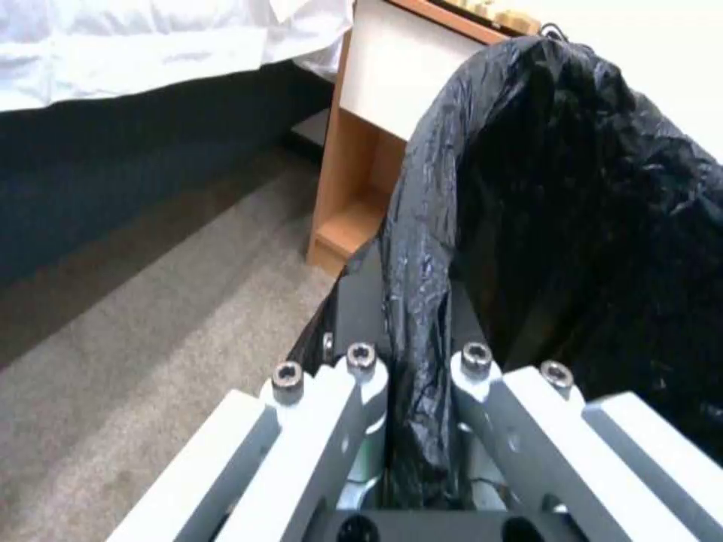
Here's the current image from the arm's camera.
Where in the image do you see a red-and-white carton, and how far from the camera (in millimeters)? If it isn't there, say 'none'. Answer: none
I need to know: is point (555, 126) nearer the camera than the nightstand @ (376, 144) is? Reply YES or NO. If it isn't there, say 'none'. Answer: YES
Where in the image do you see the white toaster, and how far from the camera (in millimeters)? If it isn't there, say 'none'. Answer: none
